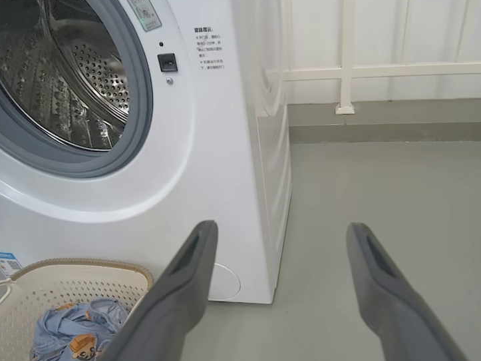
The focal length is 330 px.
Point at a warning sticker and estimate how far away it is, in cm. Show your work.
Location: (208, 38)
Edges: (207, 27), (212, 69)
Apparent size = √((212 - 207)² + (69 - 27)²) = 42 px
Physical size ≈ 4.4 cm
Distance from the camera = focal length × physical size / apparent size = 330 × 4.4 / 42 = 34.6 cm
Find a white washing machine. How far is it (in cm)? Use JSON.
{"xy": [51, 130], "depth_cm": 55.8}
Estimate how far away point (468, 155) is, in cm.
101.7
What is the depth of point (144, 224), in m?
0.527
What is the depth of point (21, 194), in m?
0.549
